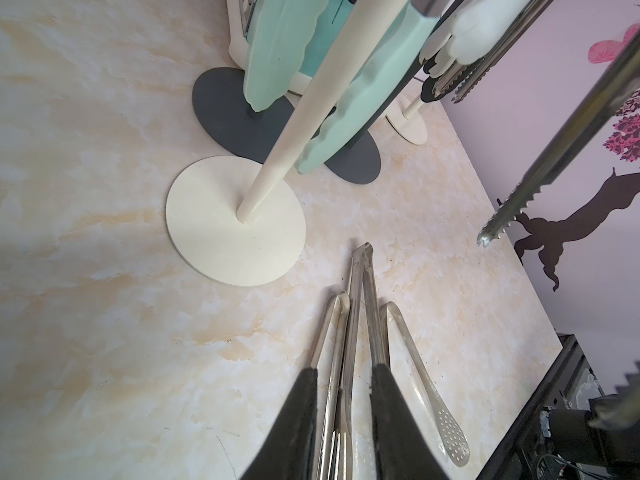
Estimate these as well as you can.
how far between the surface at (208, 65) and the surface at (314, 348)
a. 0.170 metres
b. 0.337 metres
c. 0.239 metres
b. 0.337 metres
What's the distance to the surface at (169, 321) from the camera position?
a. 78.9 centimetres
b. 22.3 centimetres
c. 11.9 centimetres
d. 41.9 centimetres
b. 22.3 centimetres
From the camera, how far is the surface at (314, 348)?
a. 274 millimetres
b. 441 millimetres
a. 274 millimetres
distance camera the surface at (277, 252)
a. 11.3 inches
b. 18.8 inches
a. 11.3 inches
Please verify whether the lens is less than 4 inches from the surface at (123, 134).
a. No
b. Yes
a. No
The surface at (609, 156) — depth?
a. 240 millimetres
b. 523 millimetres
b. 523 millimetres
